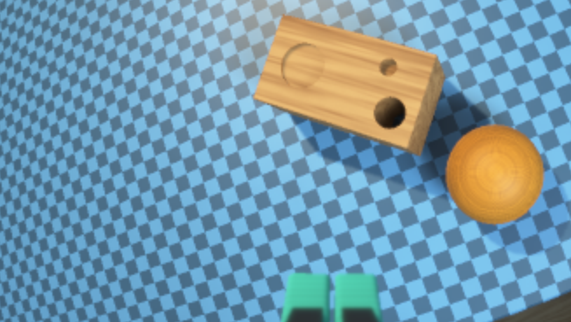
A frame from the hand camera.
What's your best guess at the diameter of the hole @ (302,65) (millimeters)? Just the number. 31
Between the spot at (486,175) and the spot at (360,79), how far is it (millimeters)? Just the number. 101
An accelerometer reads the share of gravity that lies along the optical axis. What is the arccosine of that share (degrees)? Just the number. 21
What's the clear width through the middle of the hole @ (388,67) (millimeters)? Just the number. 12
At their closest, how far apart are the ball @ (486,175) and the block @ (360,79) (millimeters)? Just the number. 24
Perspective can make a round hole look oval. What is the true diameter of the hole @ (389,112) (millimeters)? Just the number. 21
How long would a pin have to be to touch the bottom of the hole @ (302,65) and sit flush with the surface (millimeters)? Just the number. 3
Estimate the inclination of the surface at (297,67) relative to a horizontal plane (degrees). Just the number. 0
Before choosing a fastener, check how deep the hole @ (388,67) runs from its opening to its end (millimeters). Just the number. 6
